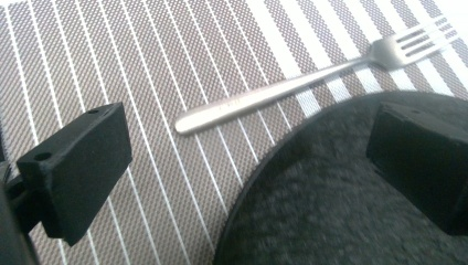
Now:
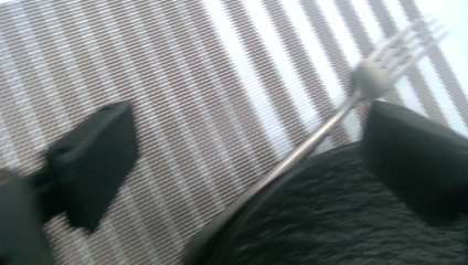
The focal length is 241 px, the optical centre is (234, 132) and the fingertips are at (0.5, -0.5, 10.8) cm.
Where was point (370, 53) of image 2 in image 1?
[389, 35]
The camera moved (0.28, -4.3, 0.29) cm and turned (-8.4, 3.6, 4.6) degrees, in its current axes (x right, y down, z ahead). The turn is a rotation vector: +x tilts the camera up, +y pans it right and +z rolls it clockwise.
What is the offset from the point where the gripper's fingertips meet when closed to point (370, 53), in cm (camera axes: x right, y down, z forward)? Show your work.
In image 1: (389, 35)
Lens distortion: small
Without the rotation = (389, 35) rotated by (8.4, -3.6, -4.6) degrees = (369, -17)
Shift in y = -17 - 53 = -70 px
Pixels from centre = -17 - 132 = -149 px
Depth = (focal length · move down - pixels from centre · move ahead) / shift = (241 · (-4.3) - (-149) · 0.29) / (-70) = (-1036.3 - (-43.21)) / (-70) = -993.09 / (-70) = 14.2 cm
Right of the camera = (x - centre x) · depth / focal length = (370 - 234) · 14.2 / 241 = 8.0 cm
Down from the camera = (y - centre y) · depth / focal length = (53 - 132) · 14.2 / 241 = -4.7 cm
From the fingertips = (right, down, depth) - fingertips = (8.0, -4.7, 14.2) - (0.5, -0.5, 10.8) = (7.5, -4.2, 3.4) cm
If I closed now, would that point be between the fingertips? no
